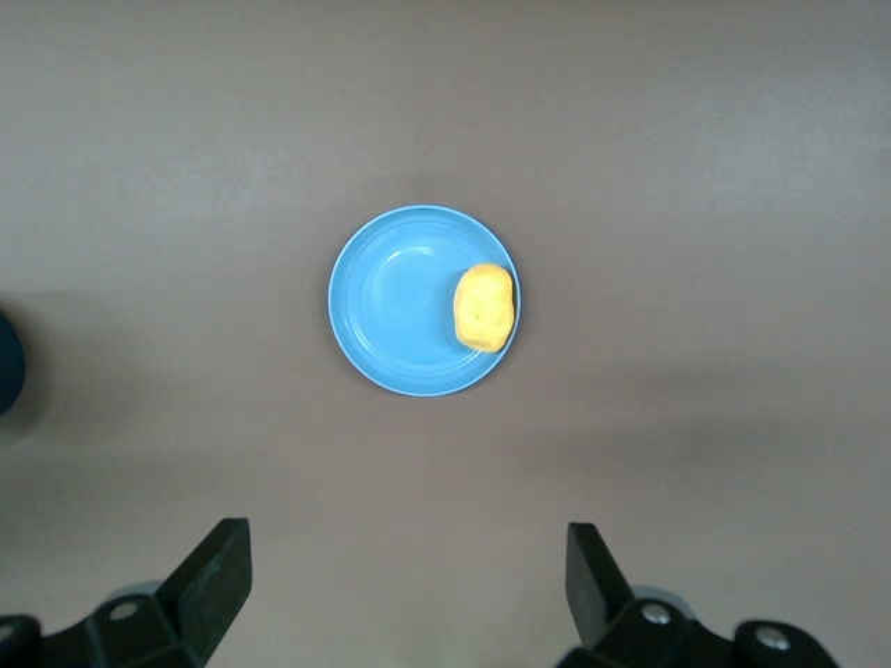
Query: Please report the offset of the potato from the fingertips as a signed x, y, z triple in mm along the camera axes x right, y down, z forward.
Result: (46, -89, 368)
